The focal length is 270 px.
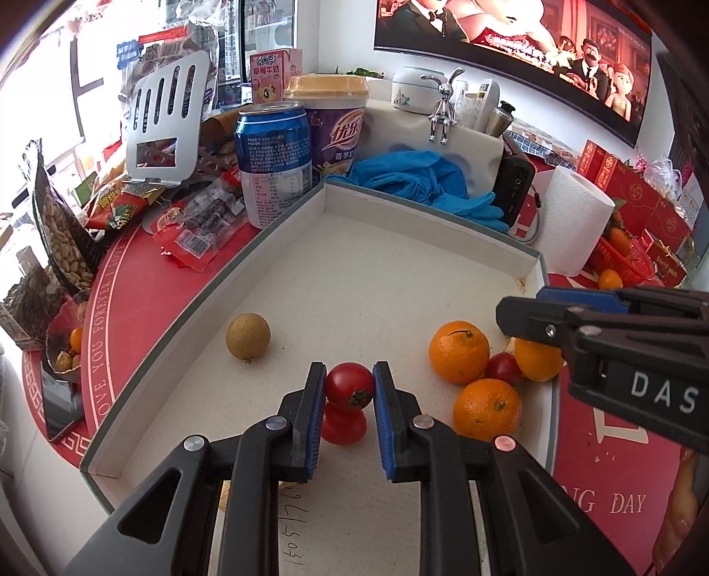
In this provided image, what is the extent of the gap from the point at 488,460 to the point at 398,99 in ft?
0.869

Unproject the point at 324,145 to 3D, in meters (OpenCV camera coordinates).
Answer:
(-0.019, -0.125, 0.193)

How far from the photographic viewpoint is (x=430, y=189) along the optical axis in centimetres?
21.2

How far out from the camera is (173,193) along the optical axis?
0.787 feet

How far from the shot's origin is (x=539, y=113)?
97.2 centimetres

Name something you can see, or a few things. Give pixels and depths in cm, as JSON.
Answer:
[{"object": "tray", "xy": [284, 222], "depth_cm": 17.4}, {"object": "cherry tomato", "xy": [349, 384], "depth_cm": 10.1}]

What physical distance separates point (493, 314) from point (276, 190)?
0.173m

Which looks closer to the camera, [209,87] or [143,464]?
[143,464]

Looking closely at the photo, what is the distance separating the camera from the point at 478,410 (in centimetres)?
10.0

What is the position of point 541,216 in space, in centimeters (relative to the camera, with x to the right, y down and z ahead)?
(18.0, -8.0, 19.9)

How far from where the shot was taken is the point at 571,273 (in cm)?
19.9

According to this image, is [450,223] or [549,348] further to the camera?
[450,223]

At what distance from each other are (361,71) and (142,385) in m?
1.771

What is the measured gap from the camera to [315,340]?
0.145 meters

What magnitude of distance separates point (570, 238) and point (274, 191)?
0.818 ft

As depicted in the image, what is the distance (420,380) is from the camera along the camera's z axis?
0.133m

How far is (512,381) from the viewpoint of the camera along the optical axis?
11.6 centimetres

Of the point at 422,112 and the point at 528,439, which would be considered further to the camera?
the point at 422,112
